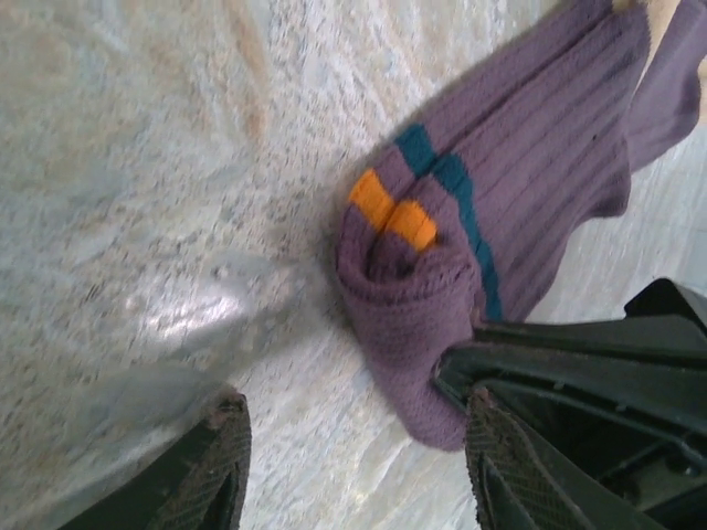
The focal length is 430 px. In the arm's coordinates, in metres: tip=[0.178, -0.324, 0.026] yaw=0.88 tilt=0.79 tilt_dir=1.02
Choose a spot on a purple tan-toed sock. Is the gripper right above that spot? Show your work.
Purple tan-toed sock: pixel (460, 221)
Spot straight below the gripper: (304, 379)
Offset right in the image ≈ 0.047 m
Offset up in the image ≈ 0.032 m
Image right, in the arm's axes = (cos(yaw), sin(yaw)) = (cos(0.88), sin(0.88)) = (0.637, 0.771)
Image up, in the arm's axes = (-sin(yaw), cos(yaw)) = (-0.771, 0.637)
Move = offset right · image right + offset up · image up = 0.047 · (0.637, 0.771) + 0.032 · (-0.771, 0.637) = (0.005, 0.057) m
Goal = tip + move = (0.178, -0.324) + (0.005, 0.057) = (0.183, -0.267) m
Length of the move = √(0.005² + 0.057²) = 0.057 m
Lined up (within 0.02 m)? 0.057 ≥ 0.02, so no
